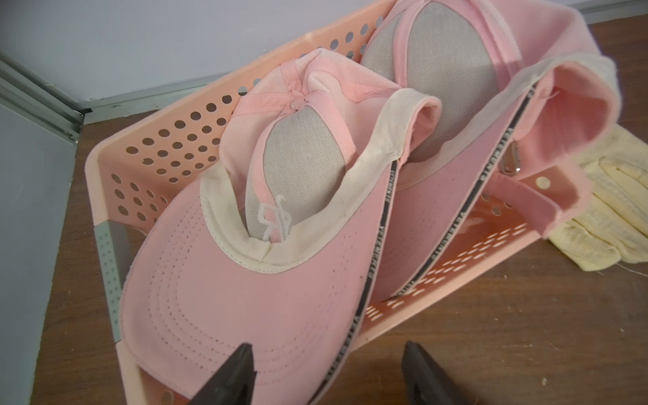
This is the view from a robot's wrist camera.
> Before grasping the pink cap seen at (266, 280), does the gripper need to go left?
yes
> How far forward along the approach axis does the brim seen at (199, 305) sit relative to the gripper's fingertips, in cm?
Still 5.2 centimeters.
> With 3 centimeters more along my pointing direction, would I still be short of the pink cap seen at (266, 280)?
yes
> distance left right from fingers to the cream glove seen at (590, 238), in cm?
From here, 23.0 centimeters to the right.
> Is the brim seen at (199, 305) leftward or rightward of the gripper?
It's left for the brim seen at (199, 305).
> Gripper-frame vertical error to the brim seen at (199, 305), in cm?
It's 3.1 centimeters down.
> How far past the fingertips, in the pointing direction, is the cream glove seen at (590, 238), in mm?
Around 106 millimeters forward.
